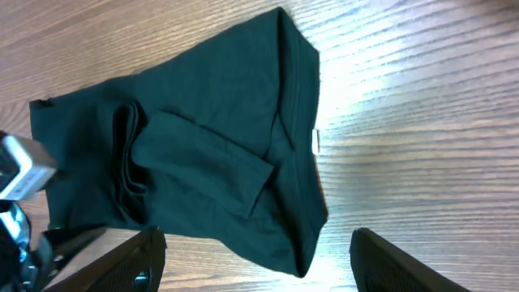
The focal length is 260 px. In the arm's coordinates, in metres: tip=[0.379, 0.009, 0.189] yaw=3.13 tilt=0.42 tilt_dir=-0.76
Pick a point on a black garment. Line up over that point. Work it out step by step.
Black garment: at (177, 141)
Spot straight below the gripper: (315, 152)
Offset right in the picture: about -0.154 m
Offset up in the picture: about 0.007 m
Picture right, in the arm's axes = (cos(yaw), sin(yaw)) = (cos(3.13), sin(3.13)) = (-1.000, 0.012)
Picture up, in the arm's axes = (-sin(yaw), cos(yaw)) = (-0.012, -1.000)
Move = offset right * picture right + offset up * picture up = -0.154 * (-1.000, 0.012) + 0.007 * (-0.012, -1.000) = (0.154, -0.009) m
Goal = tip + move = (0.379, 0.009) + (0.154, -0.009) = (0.533, 0.000) m
Distance to move = sqrt(0.154^2 + (-0.009)^2) = 0.154 m
Lined up to begin with (within 0.02 m)? 0.154 >= 0.02, so no
